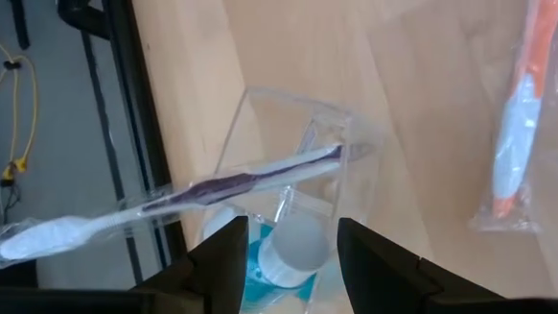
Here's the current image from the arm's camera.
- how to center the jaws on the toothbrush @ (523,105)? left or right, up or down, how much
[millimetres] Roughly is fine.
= 121 right / 36 up
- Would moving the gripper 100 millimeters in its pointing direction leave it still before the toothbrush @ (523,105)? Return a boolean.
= False
